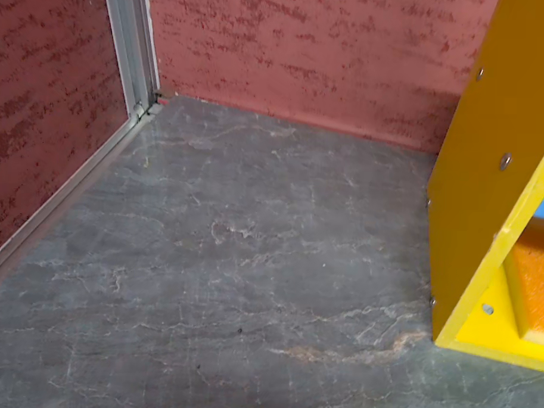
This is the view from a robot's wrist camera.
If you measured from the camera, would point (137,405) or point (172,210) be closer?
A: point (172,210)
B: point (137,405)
B

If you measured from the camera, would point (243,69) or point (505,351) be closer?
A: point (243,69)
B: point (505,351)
B

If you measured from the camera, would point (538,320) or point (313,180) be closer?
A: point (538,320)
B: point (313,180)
A

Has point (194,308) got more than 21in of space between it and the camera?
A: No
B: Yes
A

